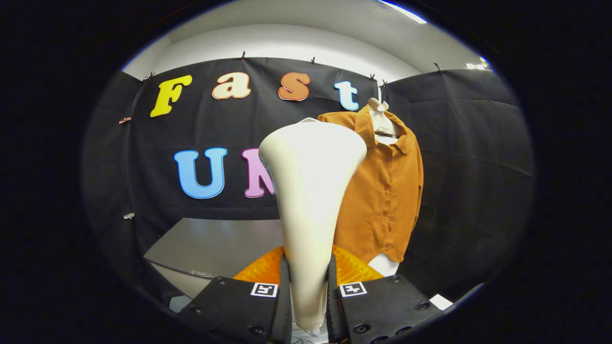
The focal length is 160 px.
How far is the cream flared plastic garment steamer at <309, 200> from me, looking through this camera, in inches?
3.9
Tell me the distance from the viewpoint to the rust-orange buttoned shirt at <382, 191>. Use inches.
17.0
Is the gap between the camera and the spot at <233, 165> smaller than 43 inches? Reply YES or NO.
YES
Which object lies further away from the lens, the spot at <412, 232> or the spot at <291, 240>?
spot at <412, 232>
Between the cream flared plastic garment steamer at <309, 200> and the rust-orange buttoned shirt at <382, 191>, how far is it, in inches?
15.7
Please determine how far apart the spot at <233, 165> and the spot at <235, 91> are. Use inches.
19.8
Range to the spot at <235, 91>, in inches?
27.9
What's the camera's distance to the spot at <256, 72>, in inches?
28.4
